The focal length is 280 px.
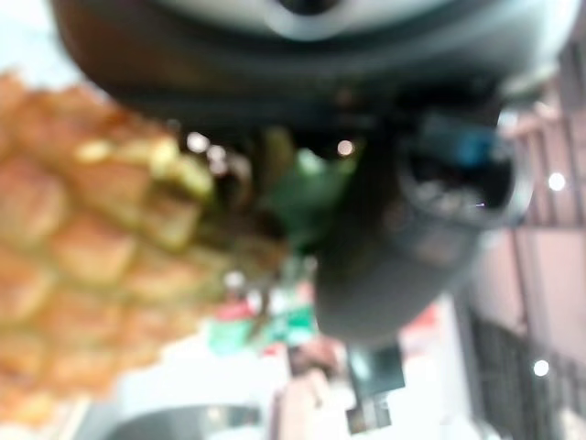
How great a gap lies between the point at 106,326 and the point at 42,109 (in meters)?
0.063

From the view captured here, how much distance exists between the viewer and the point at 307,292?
0.298 ft

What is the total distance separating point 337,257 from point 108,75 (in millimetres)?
58

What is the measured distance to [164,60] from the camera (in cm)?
4.4

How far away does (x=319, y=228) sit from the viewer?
90mm

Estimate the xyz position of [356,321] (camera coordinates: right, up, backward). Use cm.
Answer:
(1.3, -2.4, -7.3)

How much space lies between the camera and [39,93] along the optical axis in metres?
0.078

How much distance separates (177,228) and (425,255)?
0.064m

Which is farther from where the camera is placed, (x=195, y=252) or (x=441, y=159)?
(x=195, y=252)

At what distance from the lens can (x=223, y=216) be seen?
0.082 metres

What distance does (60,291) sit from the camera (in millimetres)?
71

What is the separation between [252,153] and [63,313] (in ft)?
0.214

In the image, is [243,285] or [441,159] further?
[243,285]

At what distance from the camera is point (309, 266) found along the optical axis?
3.57 inches

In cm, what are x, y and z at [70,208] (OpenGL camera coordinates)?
(-6.1, 0.5, -7.1)

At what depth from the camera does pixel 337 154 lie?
8.3 centimetres

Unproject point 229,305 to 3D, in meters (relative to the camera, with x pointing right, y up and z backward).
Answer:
(-0.025, -0.025, -0.090)

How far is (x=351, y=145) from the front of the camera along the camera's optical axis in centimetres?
7.5

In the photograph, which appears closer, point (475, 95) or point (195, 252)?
point (475, 95)

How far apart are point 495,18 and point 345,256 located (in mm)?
48

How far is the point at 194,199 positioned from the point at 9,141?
0.047m
